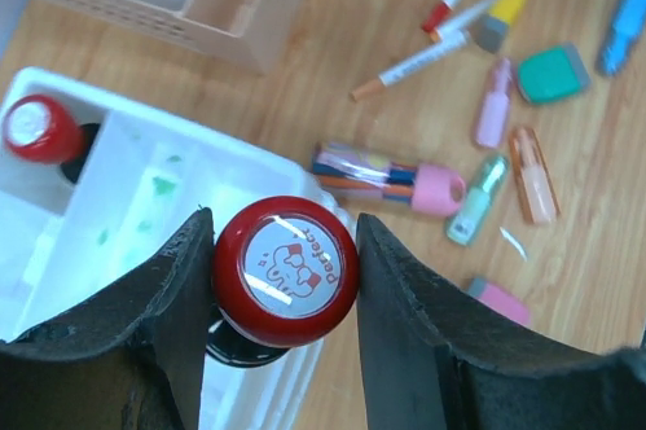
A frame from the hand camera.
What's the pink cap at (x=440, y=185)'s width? 43 millimeters
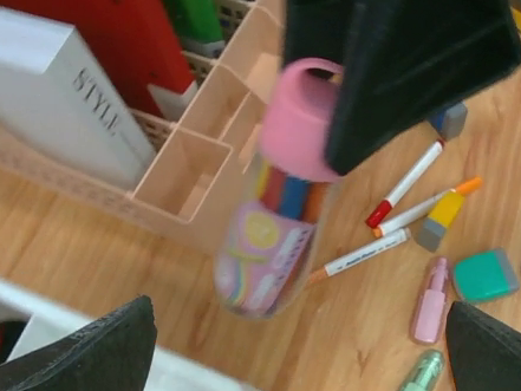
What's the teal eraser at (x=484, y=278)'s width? 54 millimeters
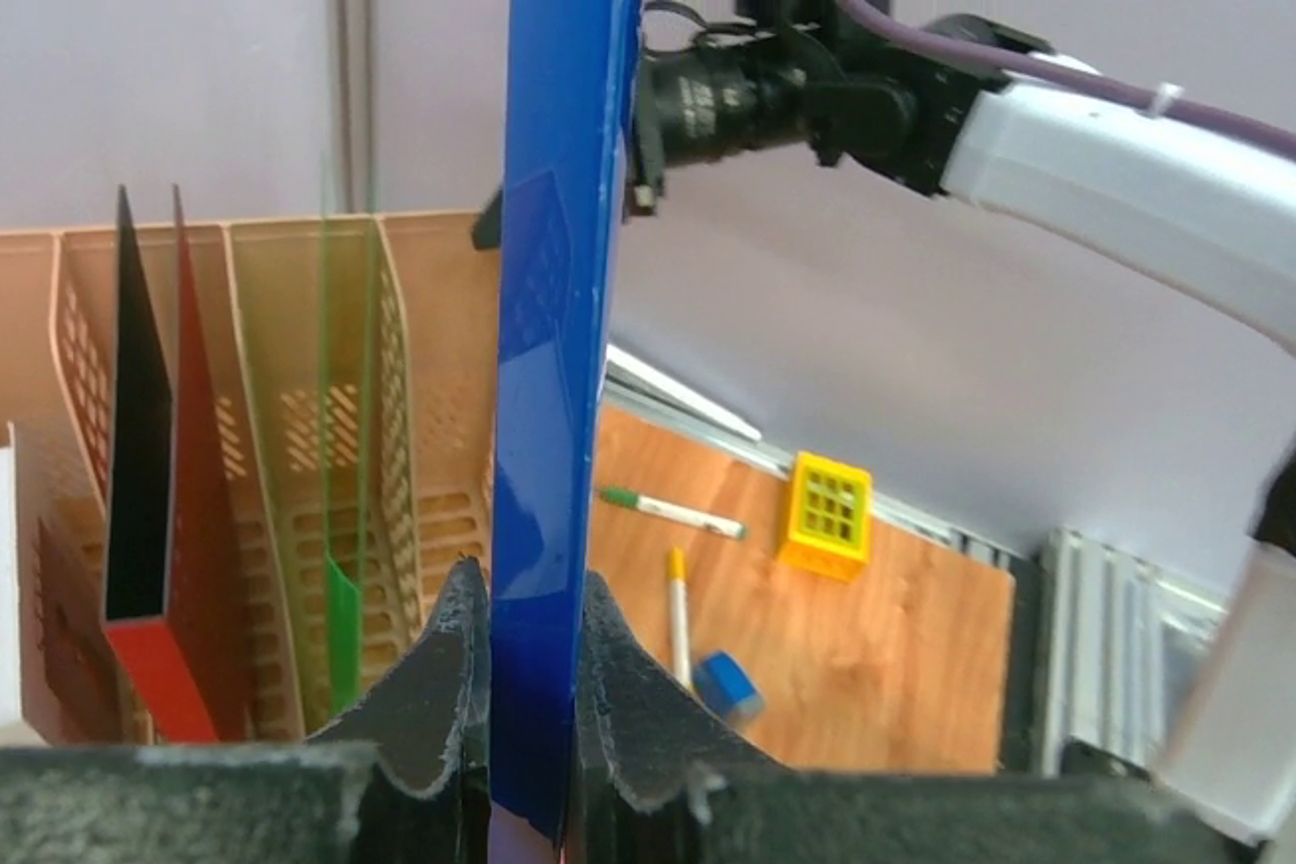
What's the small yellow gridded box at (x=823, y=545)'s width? 70 millimeters
